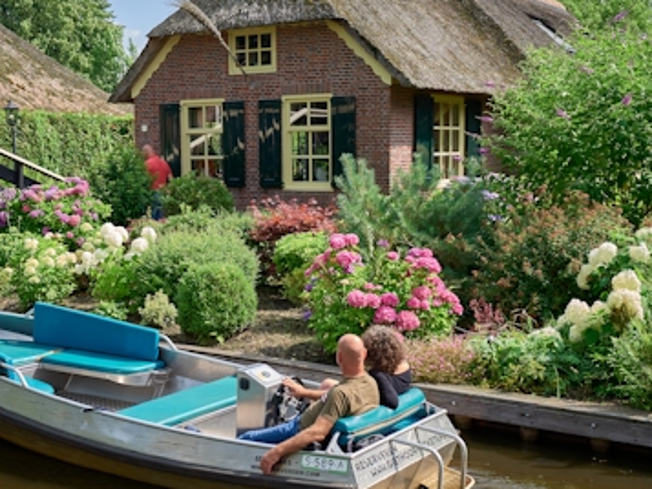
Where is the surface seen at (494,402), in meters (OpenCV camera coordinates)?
(1.49, 1.40, 9.19)

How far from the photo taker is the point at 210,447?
7554 mm

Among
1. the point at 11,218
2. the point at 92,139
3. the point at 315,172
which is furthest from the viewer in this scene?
the point at 92,139

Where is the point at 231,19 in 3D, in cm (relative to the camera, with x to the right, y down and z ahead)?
(-183, -433, 1976)

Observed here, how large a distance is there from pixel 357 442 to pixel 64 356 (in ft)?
11.0

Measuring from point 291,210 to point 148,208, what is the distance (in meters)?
4.69

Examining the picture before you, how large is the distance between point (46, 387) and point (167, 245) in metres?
4.16

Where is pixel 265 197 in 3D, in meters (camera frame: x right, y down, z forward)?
(-1.16, -0.89, 19.73)

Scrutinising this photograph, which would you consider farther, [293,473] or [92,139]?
[92,139]

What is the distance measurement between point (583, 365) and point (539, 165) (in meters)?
4.08

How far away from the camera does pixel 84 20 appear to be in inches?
2020

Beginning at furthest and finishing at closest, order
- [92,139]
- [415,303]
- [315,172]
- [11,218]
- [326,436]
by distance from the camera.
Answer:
[92,139], [315,172], [11,218], [415,303], [326,436]

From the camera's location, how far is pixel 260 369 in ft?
26.6

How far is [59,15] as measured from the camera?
49.7m

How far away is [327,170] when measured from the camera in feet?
63.4

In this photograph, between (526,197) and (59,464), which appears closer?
(59,464)

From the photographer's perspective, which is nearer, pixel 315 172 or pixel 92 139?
pixel 315 172

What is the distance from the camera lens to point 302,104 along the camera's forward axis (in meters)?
19.5

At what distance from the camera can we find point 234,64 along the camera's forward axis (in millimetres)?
19965

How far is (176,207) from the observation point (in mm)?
18405

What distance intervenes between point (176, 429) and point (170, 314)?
182 inches

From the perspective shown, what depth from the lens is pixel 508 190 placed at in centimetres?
1291

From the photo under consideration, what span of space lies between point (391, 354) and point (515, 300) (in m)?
3.93
